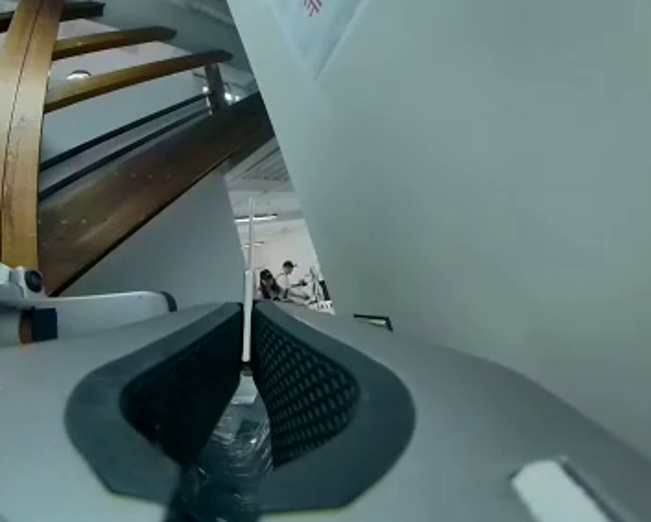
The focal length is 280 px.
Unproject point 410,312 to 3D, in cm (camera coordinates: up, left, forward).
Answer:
(-5.2, -8.4, 29.1)

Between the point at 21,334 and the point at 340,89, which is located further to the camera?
the point at 340,89

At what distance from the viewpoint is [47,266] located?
495 millimetres

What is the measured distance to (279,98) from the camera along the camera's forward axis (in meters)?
0.391

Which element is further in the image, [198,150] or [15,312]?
[198,150]

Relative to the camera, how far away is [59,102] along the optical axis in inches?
17.81

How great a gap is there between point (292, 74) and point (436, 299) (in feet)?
1.091

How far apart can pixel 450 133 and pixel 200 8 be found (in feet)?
4.116

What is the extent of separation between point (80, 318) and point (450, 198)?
0.832 ft

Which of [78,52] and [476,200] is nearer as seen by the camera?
[476,200]

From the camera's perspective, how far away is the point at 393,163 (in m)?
0.246

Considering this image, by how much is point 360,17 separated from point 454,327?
0.286 meters

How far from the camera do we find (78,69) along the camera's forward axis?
146.1cm

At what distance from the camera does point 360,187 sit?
0.299m

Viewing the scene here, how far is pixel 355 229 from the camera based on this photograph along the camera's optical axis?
1.091ft

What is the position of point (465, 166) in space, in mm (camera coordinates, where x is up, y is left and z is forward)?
(60, -101, 188)

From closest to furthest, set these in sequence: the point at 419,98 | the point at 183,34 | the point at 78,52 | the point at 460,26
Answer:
the point at 460,26 < the point at 419,98 < the point at 78,52 < the point at 183,34

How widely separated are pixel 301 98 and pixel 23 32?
0.876 meters

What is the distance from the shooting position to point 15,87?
31.5 centimetres

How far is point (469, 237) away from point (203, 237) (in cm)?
236.8

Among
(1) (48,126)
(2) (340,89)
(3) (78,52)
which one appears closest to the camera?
(2) (340,89)

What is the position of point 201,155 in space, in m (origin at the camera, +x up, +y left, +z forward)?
(0.394, 0.473, 0.948)

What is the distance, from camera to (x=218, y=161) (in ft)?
3.351
